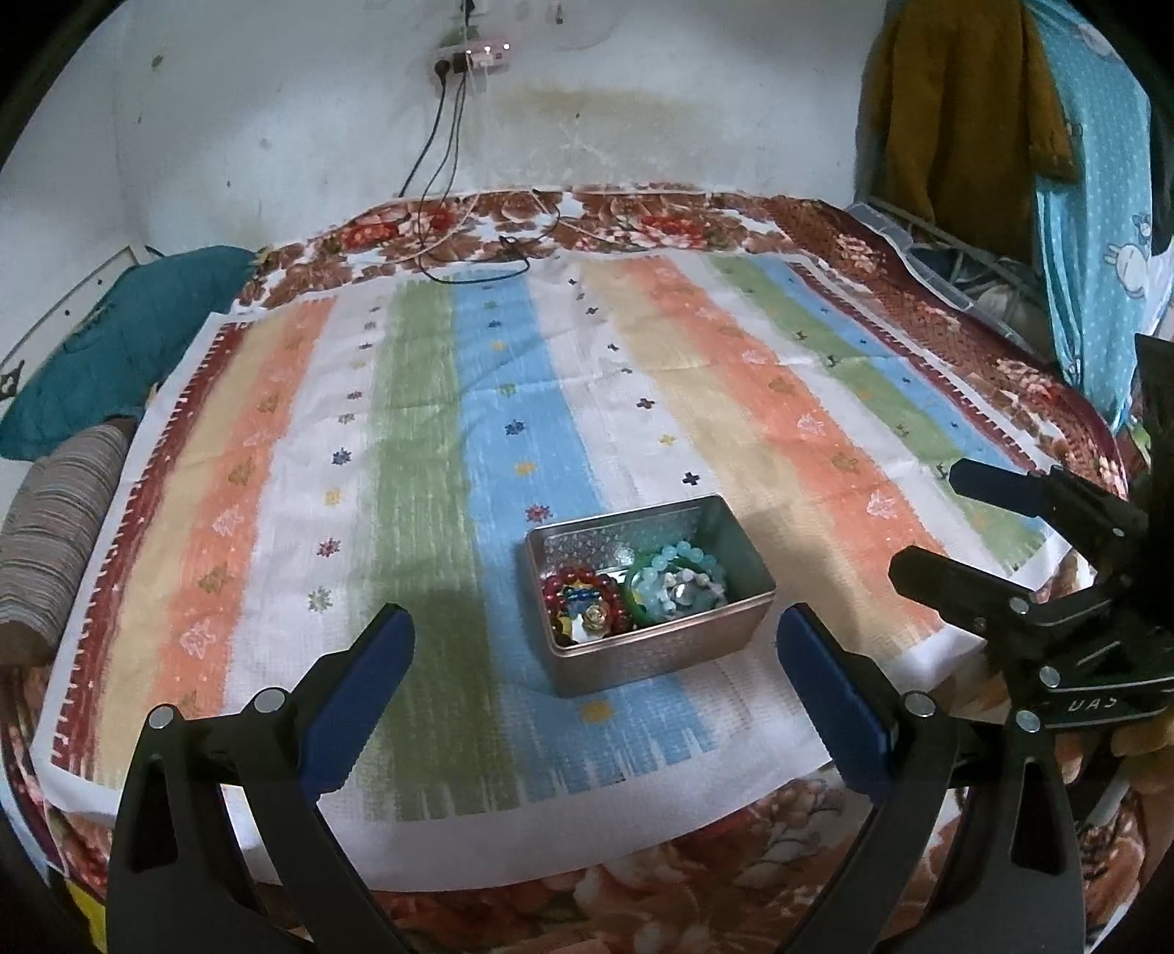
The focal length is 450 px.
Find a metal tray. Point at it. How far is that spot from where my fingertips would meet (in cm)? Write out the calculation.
Where the fingertips would meet: pixel (594, 602), depth ≈ 13.1 cm
Metal tray: pixel (609, 541), depth ≈ 32.1 cm
Forward = object depth - fingertip depth = 32.1 - 13.1 = 19.0 cm
Right of the fingertips ≈ 1.1 cm
Down from the fingertips ≈ 0.6 cm
Straight-line distance = √(forward² + right² + down²) = √(19.0² + 1.1² + 0.6²) = 19.0 cm
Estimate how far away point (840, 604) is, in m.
0.31
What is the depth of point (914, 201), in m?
0.86
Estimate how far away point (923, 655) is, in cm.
27.2
